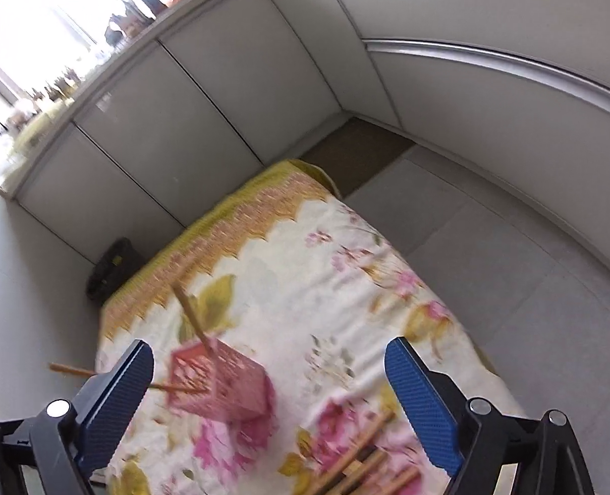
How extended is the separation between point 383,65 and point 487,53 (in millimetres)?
366

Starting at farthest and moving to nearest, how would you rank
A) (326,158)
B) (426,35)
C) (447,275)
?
(326,158), (447,275), (426,35)

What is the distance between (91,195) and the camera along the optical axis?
945mm

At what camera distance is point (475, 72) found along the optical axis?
45.8cm

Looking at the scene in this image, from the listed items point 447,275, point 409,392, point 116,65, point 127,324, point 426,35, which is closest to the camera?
point 409,392

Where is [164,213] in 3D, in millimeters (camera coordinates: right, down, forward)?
(-543, -135, 1122)

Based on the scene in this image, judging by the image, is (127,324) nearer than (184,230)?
Yes

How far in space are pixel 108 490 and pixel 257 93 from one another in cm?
122.0

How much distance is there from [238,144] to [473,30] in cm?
91.0

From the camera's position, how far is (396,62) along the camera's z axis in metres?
0.656

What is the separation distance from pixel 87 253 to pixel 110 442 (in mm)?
1289

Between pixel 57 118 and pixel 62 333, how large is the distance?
0.724 meters

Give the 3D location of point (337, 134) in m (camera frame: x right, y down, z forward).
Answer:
(0.145, -0.483, 1.267)

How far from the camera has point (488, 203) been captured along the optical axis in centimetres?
70.9

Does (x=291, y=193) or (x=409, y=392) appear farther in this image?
(x=291, y=193)

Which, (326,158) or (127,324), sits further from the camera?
(326,158)

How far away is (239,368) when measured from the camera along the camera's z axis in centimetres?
32.8

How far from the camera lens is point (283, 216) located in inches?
21.40

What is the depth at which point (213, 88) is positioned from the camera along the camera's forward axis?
95.0cm

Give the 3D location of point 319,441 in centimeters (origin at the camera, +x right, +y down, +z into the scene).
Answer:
(2.0, 20.5, 28.4)

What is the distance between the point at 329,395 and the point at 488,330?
0.417m

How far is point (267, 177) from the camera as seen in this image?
0.646 metres

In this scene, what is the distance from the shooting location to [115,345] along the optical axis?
561 mm
